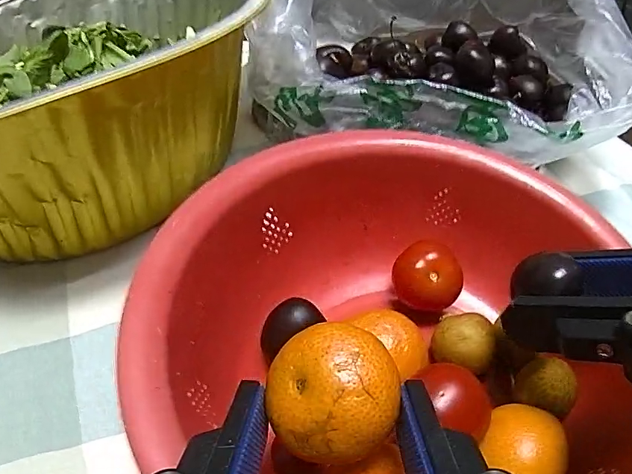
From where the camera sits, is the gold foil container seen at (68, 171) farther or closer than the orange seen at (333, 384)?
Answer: farther
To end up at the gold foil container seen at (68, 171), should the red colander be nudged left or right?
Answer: left
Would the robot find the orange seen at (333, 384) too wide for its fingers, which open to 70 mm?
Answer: no
